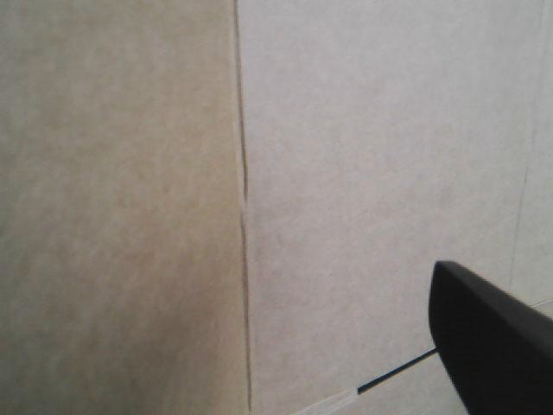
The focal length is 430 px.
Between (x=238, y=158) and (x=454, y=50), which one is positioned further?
(x=454, y=50)

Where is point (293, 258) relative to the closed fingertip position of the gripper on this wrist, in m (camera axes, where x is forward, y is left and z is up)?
(0.058, -0.007, 0.001)

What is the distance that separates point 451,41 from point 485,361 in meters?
0.146

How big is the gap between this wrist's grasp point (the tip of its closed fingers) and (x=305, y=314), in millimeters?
74

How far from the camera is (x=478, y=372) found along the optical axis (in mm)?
96

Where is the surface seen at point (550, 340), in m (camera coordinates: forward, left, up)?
(0.077, -0.049, -0.027)

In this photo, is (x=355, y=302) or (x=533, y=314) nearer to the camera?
(x=533, y=314)

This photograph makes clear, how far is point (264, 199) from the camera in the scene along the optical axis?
0.536ft

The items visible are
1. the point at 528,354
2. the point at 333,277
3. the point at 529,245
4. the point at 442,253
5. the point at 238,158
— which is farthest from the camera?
the point at 529,245

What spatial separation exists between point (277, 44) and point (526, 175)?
0.179 m

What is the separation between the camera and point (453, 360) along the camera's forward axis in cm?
10.7

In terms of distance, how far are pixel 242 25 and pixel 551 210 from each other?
23.6 centimetres

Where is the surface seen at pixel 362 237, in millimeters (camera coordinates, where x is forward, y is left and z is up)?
(194, -41, -23)

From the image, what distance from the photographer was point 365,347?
0.702ft

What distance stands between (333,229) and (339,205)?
11 mm

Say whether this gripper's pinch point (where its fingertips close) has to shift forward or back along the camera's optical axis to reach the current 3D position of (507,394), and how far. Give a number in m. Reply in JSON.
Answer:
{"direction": "back", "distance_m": 0.036}

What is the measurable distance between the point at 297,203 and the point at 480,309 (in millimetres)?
88

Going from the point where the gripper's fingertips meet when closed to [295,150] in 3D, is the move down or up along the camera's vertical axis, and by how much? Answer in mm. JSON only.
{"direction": "up", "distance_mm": 45}

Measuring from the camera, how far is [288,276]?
17.9cm

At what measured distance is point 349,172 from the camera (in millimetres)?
181

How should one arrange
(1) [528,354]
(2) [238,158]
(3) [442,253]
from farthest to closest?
(3) [442,253] → (2) [238,158] → (1) [528,354]

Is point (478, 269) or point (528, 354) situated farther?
point (478, 269)

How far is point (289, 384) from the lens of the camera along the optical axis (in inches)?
7.66

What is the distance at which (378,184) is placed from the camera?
7.53 inches

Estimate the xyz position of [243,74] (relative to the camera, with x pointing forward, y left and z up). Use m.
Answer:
(0.146, 0.010, 0.038)

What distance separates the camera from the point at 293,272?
0.179 metres

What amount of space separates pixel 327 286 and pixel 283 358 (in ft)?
0.120
